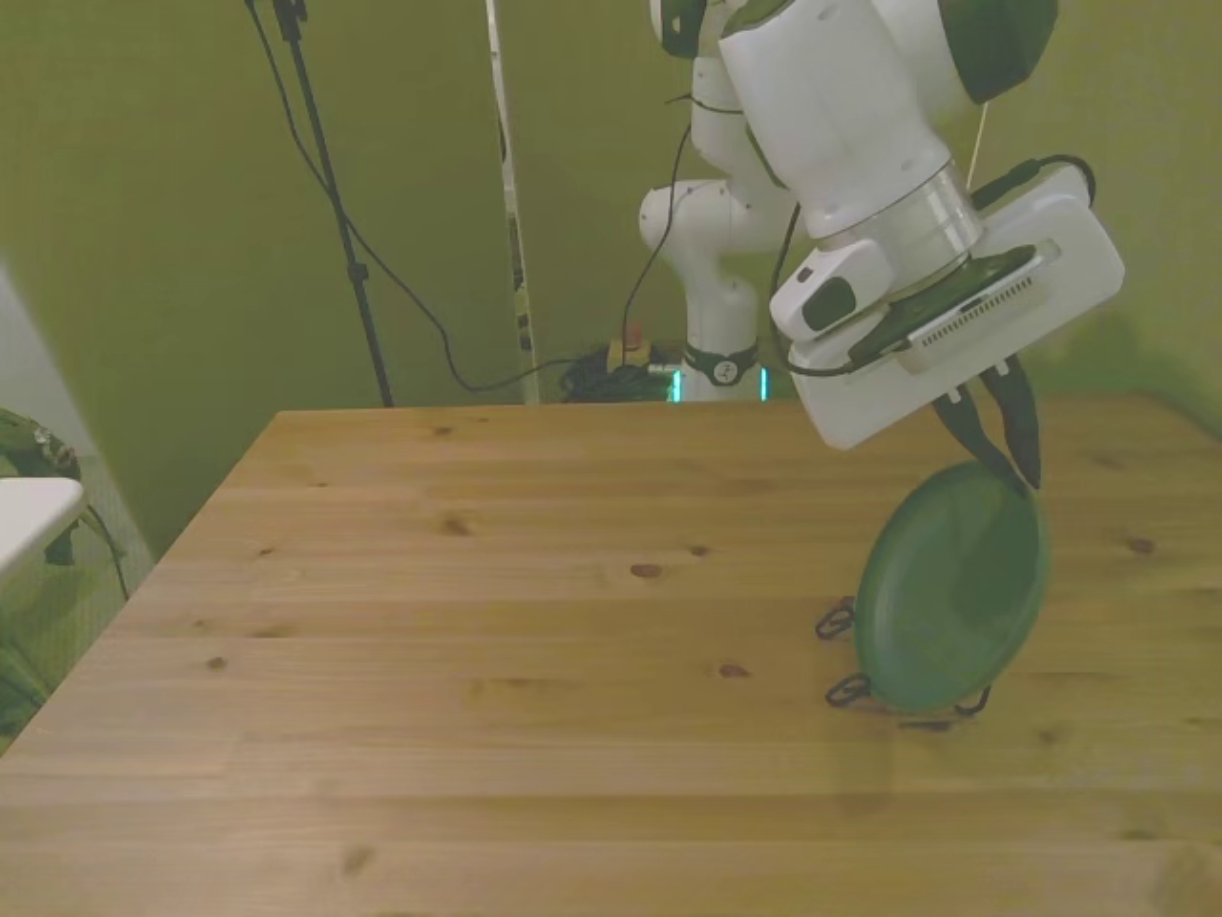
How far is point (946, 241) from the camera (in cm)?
40.2
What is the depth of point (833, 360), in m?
0.452
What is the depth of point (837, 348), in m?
0.445
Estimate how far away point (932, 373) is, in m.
0.452
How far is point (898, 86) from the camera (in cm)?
38.1
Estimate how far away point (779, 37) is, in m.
0.375
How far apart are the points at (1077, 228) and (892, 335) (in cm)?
11.4
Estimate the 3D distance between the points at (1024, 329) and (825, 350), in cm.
11.9
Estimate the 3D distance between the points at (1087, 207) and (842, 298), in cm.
14.5
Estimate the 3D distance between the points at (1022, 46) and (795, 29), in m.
0.148
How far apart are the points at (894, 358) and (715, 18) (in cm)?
50.1
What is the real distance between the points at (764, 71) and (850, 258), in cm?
10.9
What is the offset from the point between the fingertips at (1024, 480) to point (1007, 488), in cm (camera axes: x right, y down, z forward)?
-1.7, 0.5, -0.9
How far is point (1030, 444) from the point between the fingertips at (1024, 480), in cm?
3.3
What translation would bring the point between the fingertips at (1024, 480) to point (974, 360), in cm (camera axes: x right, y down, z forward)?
-5.6, -7.4, -4.6
